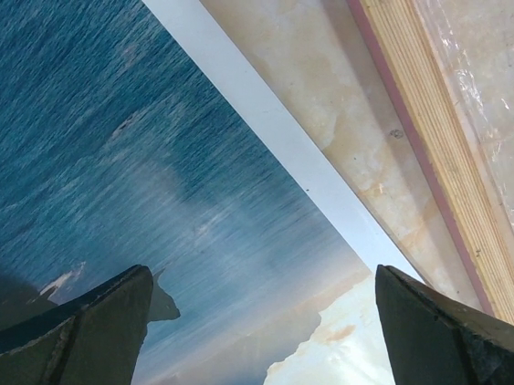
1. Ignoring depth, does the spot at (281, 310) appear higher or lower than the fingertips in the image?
In the image, the spot at (281, 310) appears lower than the fingertips.
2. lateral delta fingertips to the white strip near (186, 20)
2.9 cm left, approximately.
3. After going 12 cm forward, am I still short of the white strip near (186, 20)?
nope
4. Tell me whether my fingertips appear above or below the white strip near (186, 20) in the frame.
In the frame, the fingertips are below the white strip near (186, 20).
